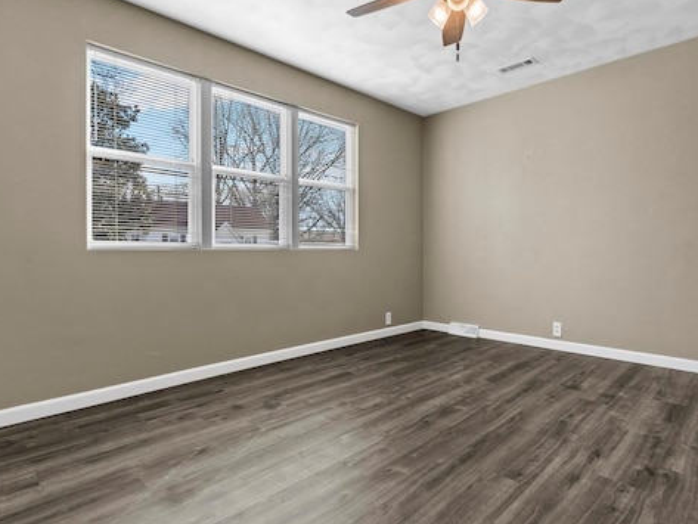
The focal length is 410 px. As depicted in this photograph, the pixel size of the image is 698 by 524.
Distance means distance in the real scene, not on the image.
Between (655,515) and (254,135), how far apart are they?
3.89 metres

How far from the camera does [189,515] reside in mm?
1772

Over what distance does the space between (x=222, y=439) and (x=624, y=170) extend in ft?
13.3

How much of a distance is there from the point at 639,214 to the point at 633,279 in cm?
62

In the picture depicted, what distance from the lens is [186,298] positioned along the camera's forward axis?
11.5ft

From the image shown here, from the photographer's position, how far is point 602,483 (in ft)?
5.89

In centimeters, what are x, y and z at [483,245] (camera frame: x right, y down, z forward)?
(166, -20, 486)

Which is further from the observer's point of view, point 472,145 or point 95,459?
point 472,145

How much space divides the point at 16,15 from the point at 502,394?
13.4ft

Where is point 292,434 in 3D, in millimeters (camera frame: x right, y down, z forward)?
(-313, 1010, 2476)

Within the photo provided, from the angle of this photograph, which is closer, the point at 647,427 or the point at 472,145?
the point at 647,427

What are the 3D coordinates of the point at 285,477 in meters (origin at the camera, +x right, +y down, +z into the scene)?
(-0.29, 1.03, 2.02)

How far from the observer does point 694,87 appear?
3.22 m

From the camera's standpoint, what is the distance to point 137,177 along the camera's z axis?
329 centimetres

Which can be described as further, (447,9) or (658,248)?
(658,248)

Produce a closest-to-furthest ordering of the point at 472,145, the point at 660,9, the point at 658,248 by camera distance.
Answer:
1. the point at 660,9
2. the point at 658,248
3. the point at 472,145

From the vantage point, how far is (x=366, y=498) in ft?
5.95

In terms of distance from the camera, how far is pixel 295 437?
2.43 m

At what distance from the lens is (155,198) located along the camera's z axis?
11.1ft

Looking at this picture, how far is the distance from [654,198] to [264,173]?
364 cm

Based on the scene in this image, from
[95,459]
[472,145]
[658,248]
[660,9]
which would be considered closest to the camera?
[95,459]

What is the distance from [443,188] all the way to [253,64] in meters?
2.68

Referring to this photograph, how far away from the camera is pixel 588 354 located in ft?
12.8
